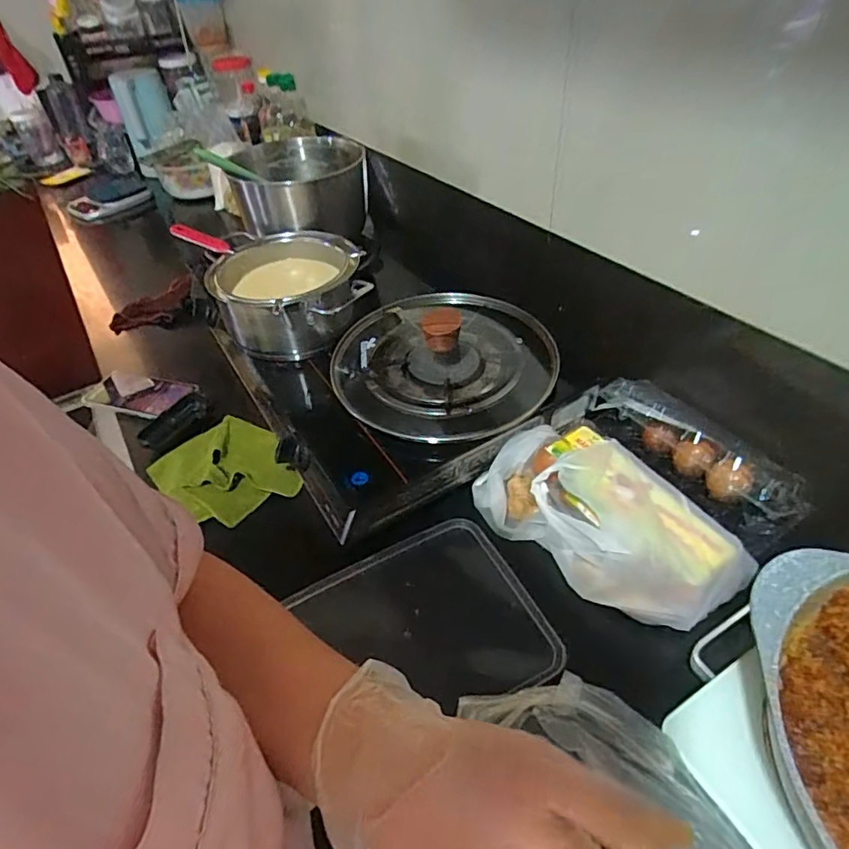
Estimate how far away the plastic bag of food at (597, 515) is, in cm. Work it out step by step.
Opposite edges: (503, 444), (713, 611)
Physical size ≈ 28.4 cm
Size in the image = √((713 - 503)² + (611 - 444)²) = 268 px
Focal length ≈ 530 px
Distance = focal length × physical size / size in the image = 530 × 28.4 / 268 = 56.2 cm
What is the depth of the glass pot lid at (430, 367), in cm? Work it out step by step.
Opposite edges: (329, 367), (560, 367)
Physical size ≈ 29.2 cm
Size in the image = 560 - 329 = 231 px
Distance = focal length × physical size / size in the image = 530 × 29.2 / 231 = 67.0 cm
